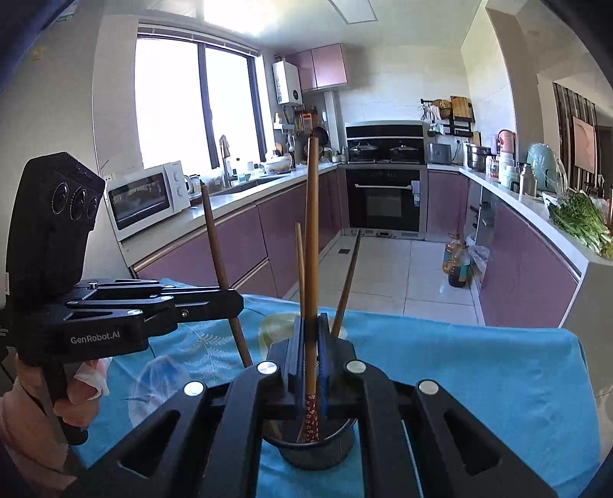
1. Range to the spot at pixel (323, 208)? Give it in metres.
about 2.13 m
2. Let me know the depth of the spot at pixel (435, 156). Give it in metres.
about 1.90 m
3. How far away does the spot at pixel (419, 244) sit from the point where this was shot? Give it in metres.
about 2.19 m
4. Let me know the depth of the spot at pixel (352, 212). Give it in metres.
about 2.45 m
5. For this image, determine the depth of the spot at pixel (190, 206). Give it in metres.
about 1.07 m
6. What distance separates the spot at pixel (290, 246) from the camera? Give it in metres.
about 1.58 m
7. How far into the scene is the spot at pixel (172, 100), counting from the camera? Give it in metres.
about 1.17 m
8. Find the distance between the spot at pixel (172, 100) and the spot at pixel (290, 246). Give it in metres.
about 1.42 m
